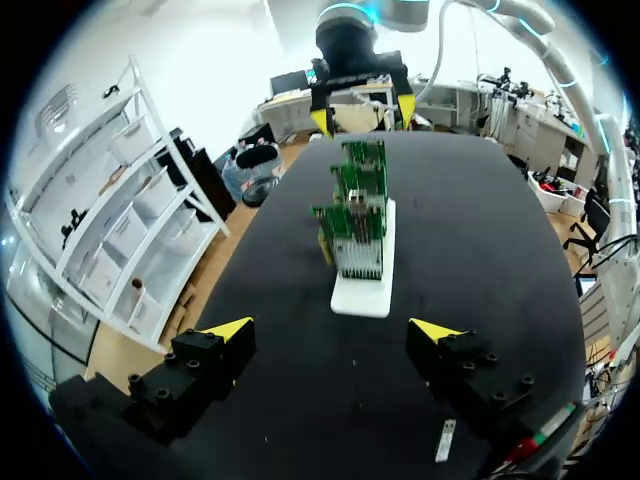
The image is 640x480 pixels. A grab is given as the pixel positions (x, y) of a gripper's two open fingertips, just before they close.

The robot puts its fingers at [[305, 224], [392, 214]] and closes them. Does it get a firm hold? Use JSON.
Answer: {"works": true}

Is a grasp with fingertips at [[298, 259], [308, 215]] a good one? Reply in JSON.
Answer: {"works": false, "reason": "slips"}

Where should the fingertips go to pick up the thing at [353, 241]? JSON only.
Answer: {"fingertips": [[303, 221], [395, 220]]}

